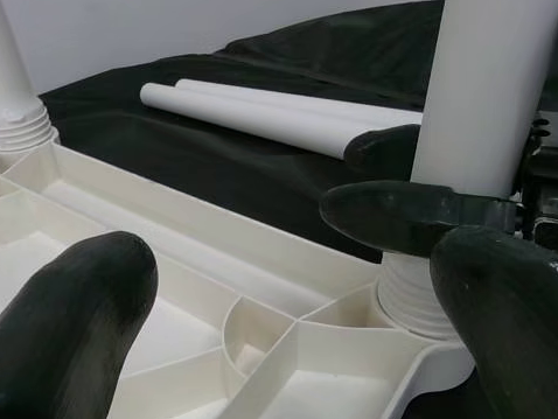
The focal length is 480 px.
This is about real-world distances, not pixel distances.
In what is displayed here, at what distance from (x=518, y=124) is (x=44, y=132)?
36.7 cm

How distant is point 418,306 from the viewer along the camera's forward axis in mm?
207

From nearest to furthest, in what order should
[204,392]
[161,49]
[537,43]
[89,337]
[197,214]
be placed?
[89,337]
[537,43]
[204,392]
[197,214]
[161,49]

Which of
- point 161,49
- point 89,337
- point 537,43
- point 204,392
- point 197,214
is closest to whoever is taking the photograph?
point 89,337

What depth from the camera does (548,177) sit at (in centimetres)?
15.9

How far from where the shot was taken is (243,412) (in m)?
0.203

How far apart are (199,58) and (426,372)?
61.8 centimetres

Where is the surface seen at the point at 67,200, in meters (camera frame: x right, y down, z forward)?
(-0.172, -0.008, 0.377)

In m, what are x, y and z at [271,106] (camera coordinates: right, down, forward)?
(-0.008, -0.097, 0.450)

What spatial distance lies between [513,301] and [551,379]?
0.042 feet

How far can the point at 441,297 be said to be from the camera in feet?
0.325

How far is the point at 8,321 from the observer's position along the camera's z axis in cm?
6.3

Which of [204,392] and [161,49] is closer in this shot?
[204,392]

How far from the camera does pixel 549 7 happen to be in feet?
0.477

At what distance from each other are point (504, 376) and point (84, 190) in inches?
14.64

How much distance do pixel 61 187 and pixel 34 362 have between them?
373mm

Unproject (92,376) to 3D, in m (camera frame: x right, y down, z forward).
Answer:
(-0.027, 0.024, 0.067)

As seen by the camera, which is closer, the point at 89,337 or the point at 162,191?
the point at 89,337

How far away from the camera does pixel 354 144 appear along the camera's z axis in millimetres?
237

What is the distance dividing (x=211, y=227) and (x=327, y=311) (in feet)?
0.366

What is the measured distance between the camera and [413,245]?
16.9cm

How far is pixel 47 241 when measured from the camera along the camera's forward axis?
332 mm

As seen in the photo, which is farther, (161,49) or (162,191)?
(161,49)
